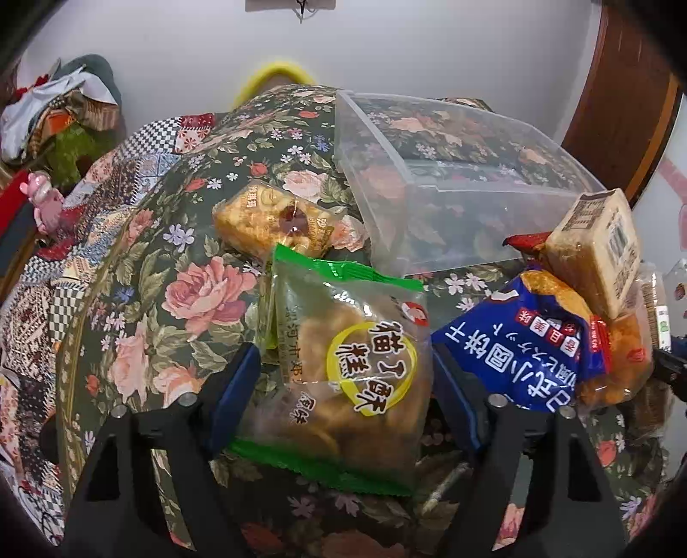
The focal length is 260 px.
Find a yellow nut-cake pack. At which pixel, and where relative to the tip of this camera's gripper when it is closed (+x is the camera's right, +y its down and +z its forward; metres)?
(275,223), offset (-0.043, -0.069, 0.029)

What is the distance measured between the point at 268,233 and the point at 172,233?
0.290 feet

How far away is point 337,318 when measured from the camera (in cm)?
9.9

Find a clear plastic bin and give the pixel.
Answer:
(454, 180)

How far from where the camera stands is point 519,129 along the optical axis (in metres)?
0.23

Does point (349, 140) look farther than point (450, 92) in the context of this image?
No

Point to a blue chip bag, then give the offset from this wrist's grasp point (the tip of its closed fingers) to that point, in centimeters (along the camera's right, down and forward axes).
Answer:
(531, 343), offset (7.8, -0.7, -4.4)

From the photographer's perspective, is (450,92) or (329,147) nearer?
(329,147)

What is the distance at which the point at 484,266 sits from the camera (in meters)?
0.17

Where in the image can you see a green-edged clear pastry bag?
(343, 368)

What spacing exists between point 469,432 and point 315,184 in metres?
0.22

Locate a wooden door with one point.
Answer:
(622, 94)

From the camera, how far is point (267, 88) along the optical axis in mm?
1017

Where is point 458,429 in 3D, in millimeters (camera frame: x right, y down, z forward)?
(37, 50, 70)

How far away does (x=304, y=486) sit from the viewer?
81 mm

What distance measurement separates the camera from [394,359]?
3.51 inches

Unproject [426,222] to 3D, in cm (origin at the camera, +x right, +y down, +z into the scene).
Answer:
(4.0, -2.7, 12.2)

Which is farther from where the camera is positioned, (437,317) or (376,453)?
(437,317)

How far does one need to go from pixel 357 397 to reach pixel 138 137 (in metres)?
0.89

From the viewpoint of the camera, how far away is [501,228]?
0.14 meters

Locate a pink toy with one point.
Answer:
(43, 202)

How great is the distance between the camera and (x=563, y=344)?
0.08 m

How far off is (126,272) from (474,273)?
280 mm
